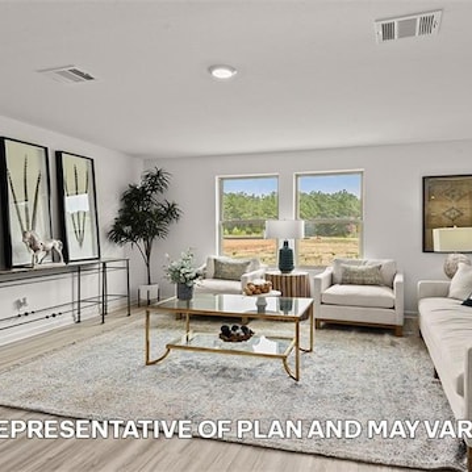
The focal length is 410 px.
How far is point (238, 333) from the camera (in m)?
3.355
